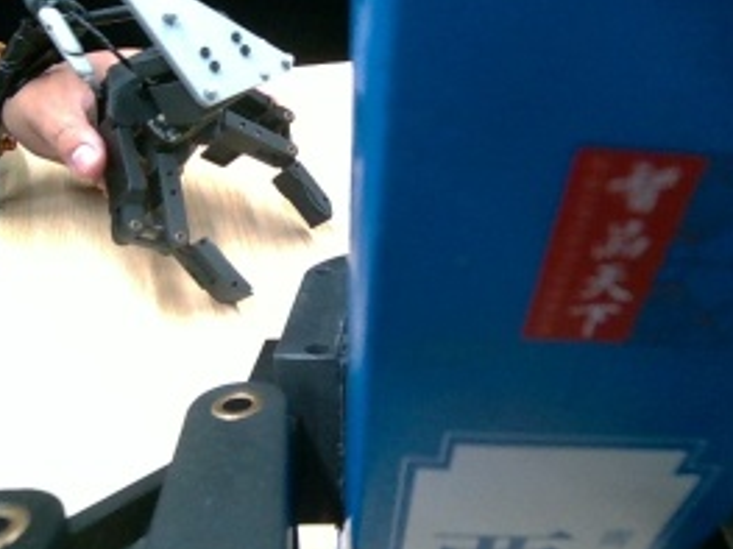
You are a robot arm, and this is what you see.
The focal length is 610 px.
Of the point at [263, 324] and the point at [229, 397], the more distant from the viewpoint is the point at [263, 324].
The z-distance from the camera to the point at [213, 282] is 31.8 centimeters.
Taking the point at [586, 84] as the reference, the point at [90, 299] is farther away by 30.3 centimeters.
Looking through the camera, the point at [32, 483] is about 25.6 centimeters away.
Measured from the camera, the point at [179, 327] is 32.3 centimeters away.
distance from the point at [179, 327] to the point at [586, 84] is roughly 31.3 centimeters
